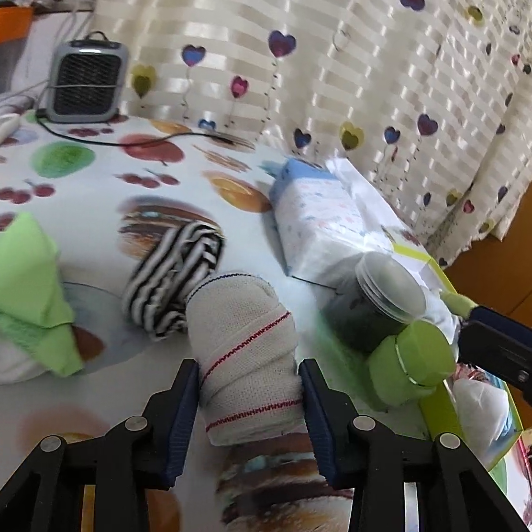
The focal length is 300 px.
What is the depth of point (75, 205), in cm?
22.6
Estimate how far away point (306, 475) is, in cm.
14.9
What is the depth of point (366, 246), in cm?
23.6
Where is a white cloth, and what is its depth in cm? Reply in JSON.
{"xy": [243, 340], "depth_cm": 11.4}
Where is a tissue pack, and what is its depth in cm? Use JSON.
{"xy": [323, 232], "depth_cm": 22.6}
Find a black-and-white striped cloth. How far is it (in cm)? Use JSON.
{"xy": [188, 253], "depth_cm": 18.4}
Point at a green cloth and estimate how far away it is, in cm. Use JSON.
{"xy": [15, 286], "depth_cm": 12.8}
